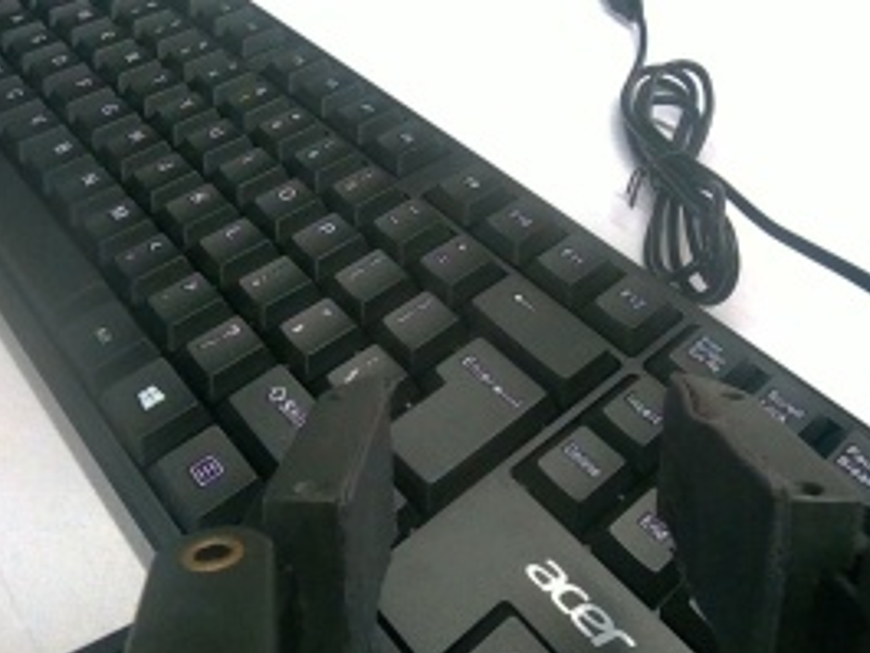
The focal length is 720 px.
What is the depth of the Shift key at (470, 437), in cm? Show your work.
Physical span: about 2.0 cm
Endpoints: (435, 392), (491, 464)
Apparent span = sqrt((491 - 435)^2 + (464 - 392)^2) = 91 px
Distance = focal length * physical span / apparent span = 720 * 2.0 / 91 = 15.8 cm
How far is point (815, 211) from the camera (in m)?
0.23
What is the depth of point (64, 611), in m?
0.14
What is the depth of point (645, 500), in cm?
13.8
